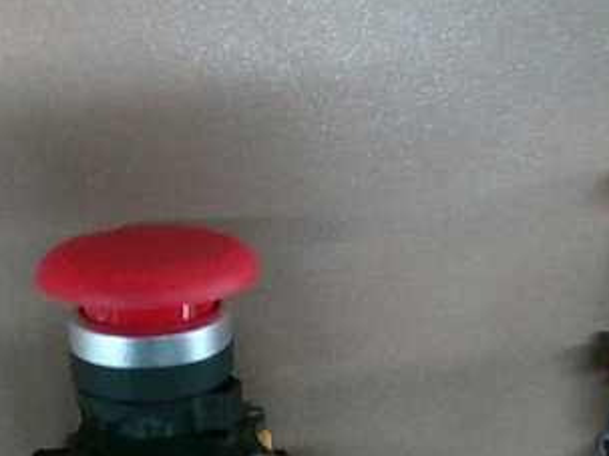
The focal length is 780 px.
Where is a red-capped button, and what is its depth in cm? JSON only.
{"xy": [137, 276], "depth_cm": 12.4}
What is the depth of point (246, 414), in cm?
15.0
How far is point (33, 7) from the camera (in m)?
0.15
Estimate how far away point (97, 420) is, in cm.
13.2
